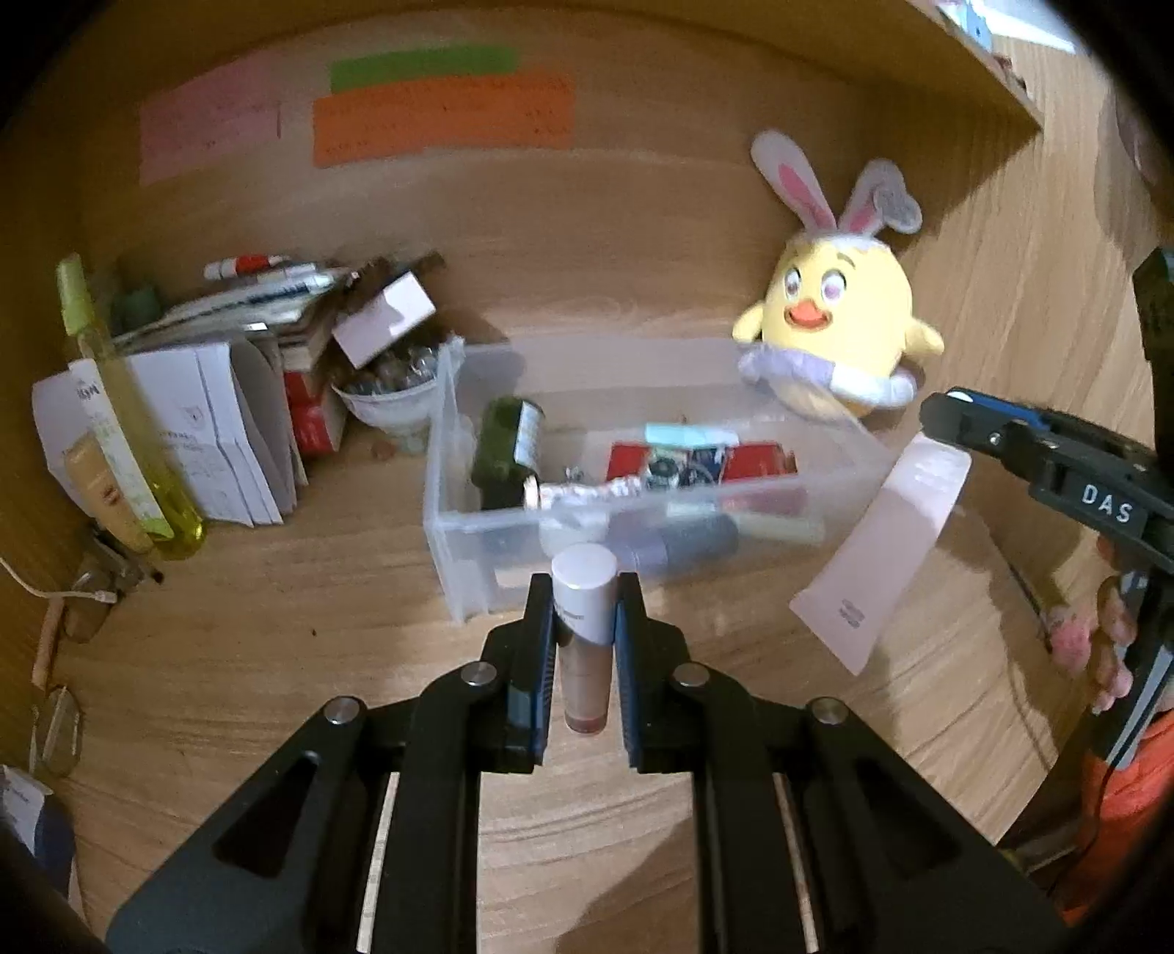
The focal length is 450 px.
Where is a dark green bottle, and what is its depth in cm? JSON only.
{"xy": [511, 422], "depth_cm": 26.4}
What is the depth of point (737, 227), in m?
0.375
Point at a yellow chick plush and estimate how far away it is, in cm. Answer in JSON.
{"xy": [837, 326], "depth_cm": 31.5}
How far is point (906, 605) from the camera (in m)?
0.232
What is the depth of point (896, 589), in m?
0.121
